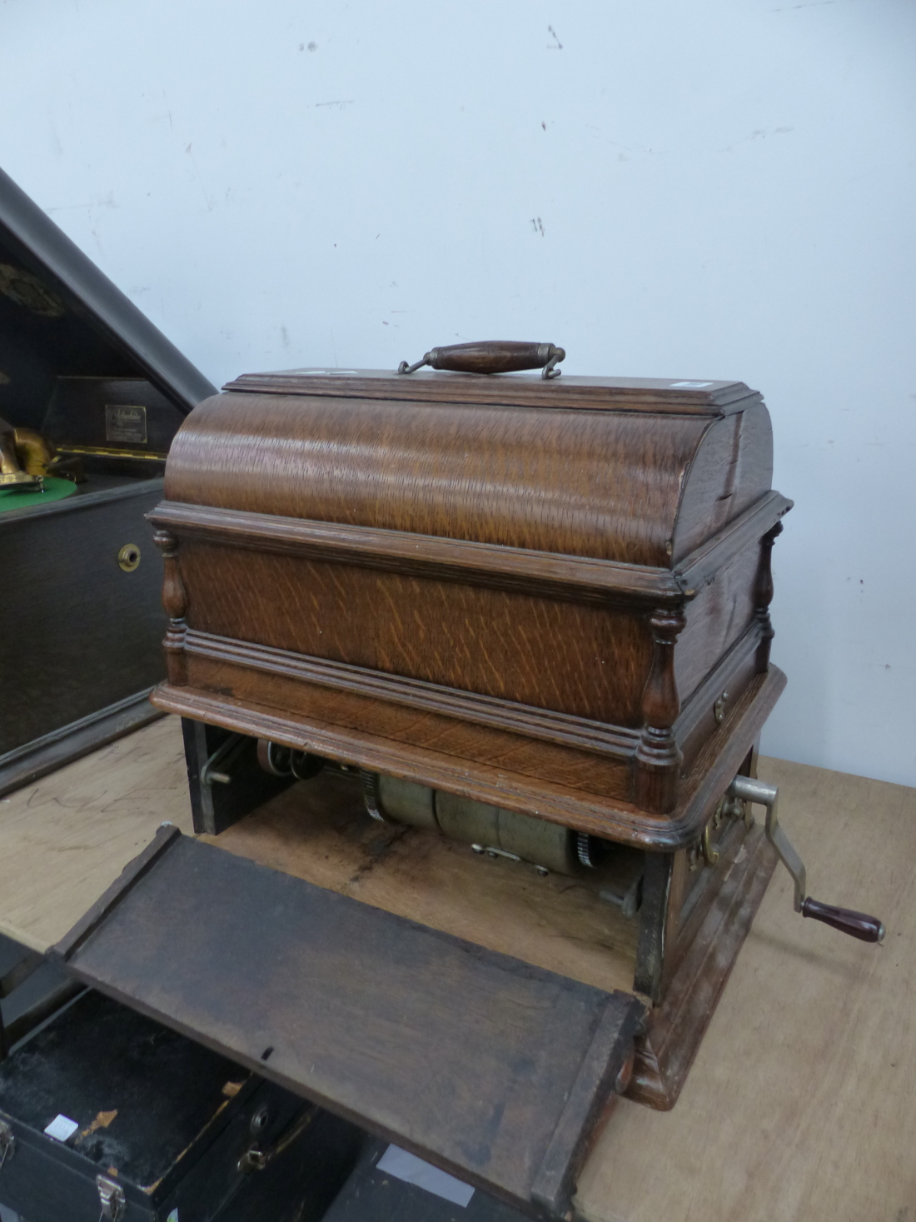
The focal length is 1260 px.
| estimated 3D distance, the turned wood column at 659,720 to the wooden carrying handle at 491,358 | 32.4 cm. |
| depth reading for the wooden carrying handle at 491,358 | 98.7 cm. |
| the spot at 532,30 depth | 122.1 cm. |
| depth to the turned wood column at 659,720 | 85.0 cm. |
| the spot at 330,602 ↔ the spot at 720,256 distance | 52.5 cm. |
| viewer distance to the spot at 318,706 | 101.0 cm. |
